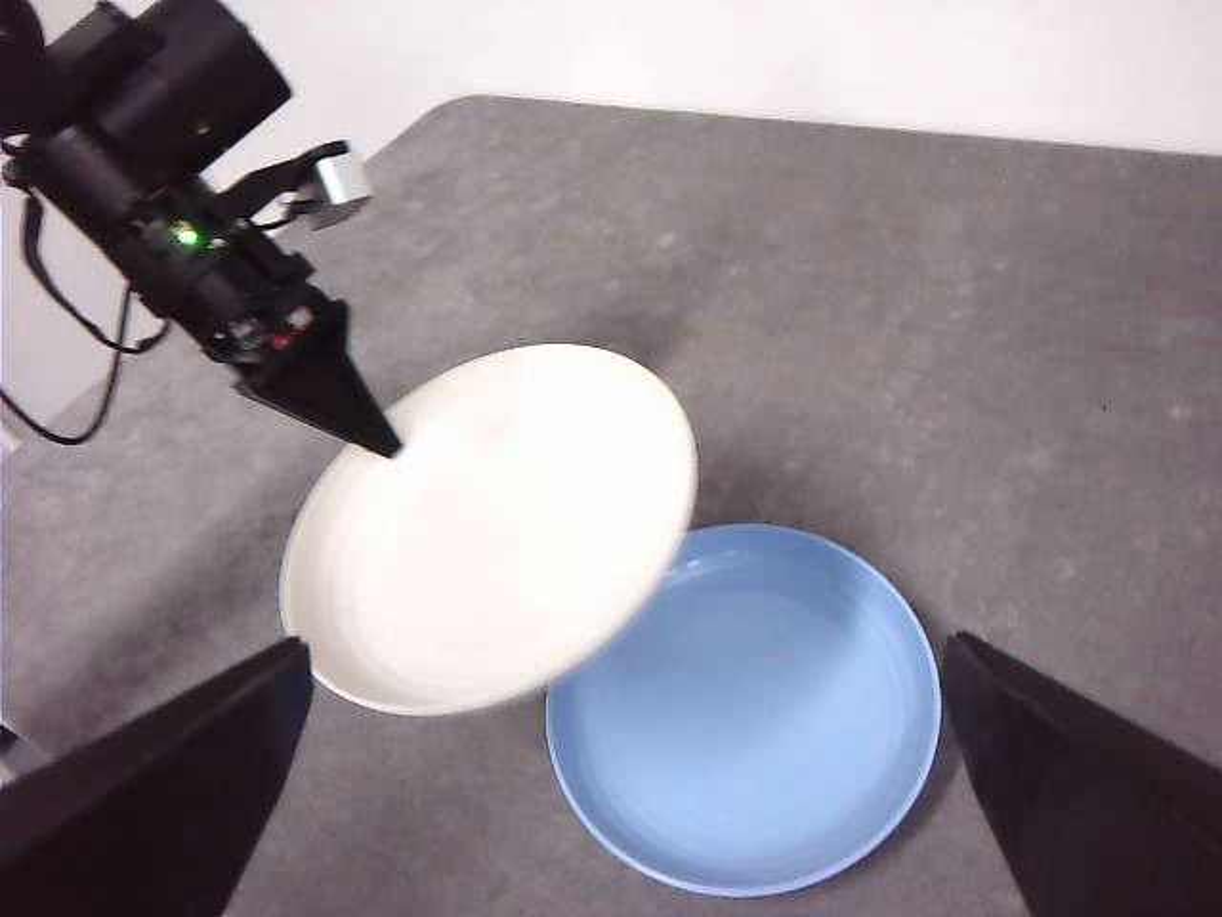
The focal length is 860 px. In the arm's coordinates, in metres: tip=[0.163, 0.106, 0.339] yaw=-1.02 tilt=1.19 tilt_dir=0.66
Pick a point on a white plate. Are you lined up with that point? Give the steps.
White plate: at (493, 526)
Going straight down, the gripper lands: below the image
Gap right in the image ≈ -0.116 m
Gap up in the image ≈ 0.207 m
Image right, in the arm's axes = (cos(yaw), sin(yaw)) = (cos(-1.02), sin(-1.02)) = (0.523, -0.852)
Image up, in the arm's axes = (-sin(yaw), cos(yaw)) = (0.852, 0.523)
Move = gap right * image right + gap up * image up = -0.116 * (0.523, -0.852) + 0.207 * (0.852, 0.523) = (0.116, 0.207) m
New position = tip + move = (0.163, 0.106) + (0.116, 0.207) = (0.279, 0.313) m
Length of the move = sqrt(0.116^2 + 0.207^2) = 0.237 m
Lined up (within 0.02 m)? 0.237 >= 0.02, so no
